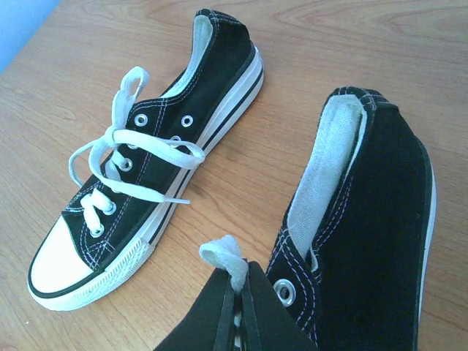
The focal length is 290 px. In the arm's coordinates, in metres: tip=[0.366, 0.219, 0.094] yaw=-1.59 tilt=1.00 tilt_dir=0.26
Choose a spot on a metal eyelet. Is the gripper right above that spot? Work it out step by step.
Metal eyelet: at (283, 287)
Where the gripper would land: (237, 276)
Offset right in the picture ≈ 0.010 m
Offset up in the picture ≈ -0.002 m
Picture right, in the arm's axes = (cos(yaw), sin(yaw)) = (cos(-1.59), sin(-1.59)) = (-0.019, -1.000)
Picture up, in the arm's axes = (-sin(yaw), cos(yaw)) = (1.000, -0.019)
Move = offset right × picture right + offset up × picture up = 0.010 × (-0.019, -1.000) + (-0.002) × (1.000, -0.019) = (-0.002, -0.010) m
Target = tip + move = (0.366, 0.219) + (-0.002, -0.010) = (0.364, 0.209) m
Distance to move = √((-0.002)² + (-0.010)²) = 0.010 m
Lined up (within 0.02 m)? 0.010 < 0.02, so yes
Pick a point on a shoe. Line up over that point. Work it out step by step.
Shoe: at (112, 223)
Where the gripper would land: (237, 276)
Offset right in the picture ≈ -0.116 m
Offset up in the picture ≈ 0.048 m
Picture right, in the arm's axes = (cos(yaw), sin(yaw)) = (cos(-1.59), sin(-1.59)) = (-0.019, -1.000)
Picture up, in the arm's axes = (-sin(yaw), cos(yaw)) = (1.000, -0.019)
Move = offset right × picture right + offset up × picture up = -0.116 × (-0.019, -1.000) + 0.048 × (1.000, -0.019) = (0.050, 0.115) m
Target = tip + move = (0.366, 0.219) + (0.050, 0.115) = (0.416, 0.334) m
Distance to move = √(0.050² + 0.115²) = 0.125 m
Lined up before the move (within 0.02 m)? 0.125 ≥ 0.02, so no
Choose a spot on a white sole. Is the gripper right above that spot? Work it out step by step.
White sole: at (137, 251)
Where the gripper would land: (237, 276)
Offset right in the picture ≈ -0.107 m
Offset up in the picture ≈ 0.032 m
Picture right, in the arm's axes = (cos(yaw), sin(yaw)) = (cos(-1.59), sin(-1.59)) = (-0.019, -1.000)
Picture up, in the arm's axes = (-sin(yaw), cos(yaw)) = (1.000, -0.019)
Move = offset right × picture right + offset up × picture up = -0.107 × (-0.019, -1.000) + 0.032 × (1.000, -0.019) = (0.034, 0.106) m
Target = tip + move = (0.366, 0.219) + (0.034, 0.106) = (0.400, 0.325) m
Distance to move = √(0.034² + 0.106²) = 0.111 m
Lined up (within 0.02 m)? 0.111 ≥ 0.02, so no
